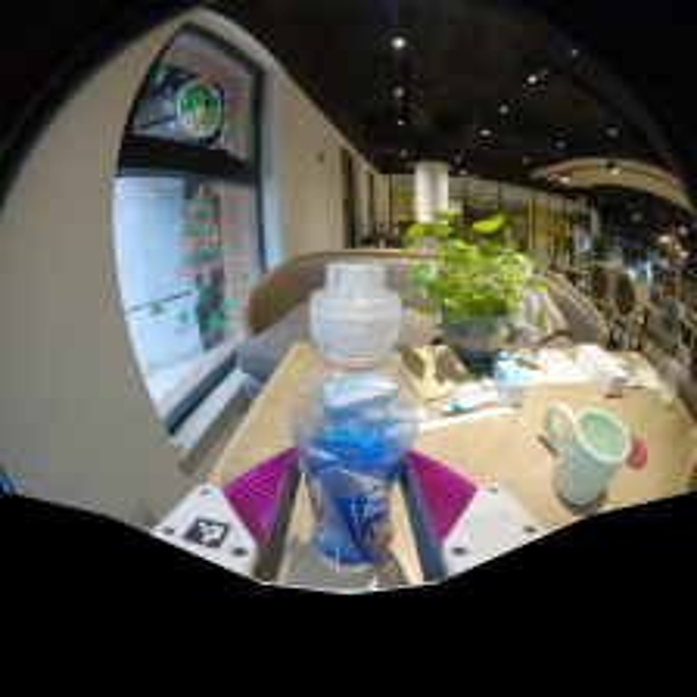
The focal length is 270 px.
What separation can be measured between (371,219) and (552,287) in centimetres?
497.7

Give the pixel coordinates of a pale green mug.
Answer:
(586, 455)

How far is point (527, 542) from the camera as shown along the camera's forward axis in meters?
0.054

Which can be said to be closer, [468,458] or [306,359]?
[468,458]

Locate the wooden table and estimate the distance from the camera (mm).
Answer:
[499,452], 298 mm

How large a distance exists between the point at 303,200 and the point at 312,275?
0.940 metres

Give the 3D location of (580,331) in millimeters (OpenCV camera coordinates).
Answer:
(1214, -82, 1033)

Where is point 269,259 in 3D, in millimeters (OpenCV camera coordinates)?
(-545, -586, 1708)

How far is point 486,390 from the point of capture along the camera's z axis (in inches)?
16.61

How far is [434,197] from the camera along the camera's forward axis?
14.530 feet

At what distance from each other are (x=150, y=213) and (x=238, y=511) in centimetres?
109.3

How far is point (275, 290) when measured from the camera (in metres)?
1.323

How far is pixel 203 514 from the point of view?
0.238ft

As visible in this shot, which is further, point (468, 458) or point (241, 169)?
point (241, 169)

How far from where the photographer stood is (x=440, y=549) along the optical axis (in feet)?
0.210

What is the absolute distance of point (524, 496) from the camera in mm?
227

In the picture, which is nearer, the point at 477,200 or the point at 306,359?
the point at 306,359

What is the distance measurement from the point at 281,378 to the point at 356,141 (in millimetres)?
4648

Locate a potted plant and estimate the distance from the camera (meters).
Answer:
[474,281], 0.434 meters

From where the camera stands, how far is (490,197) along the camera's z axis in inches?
197.08
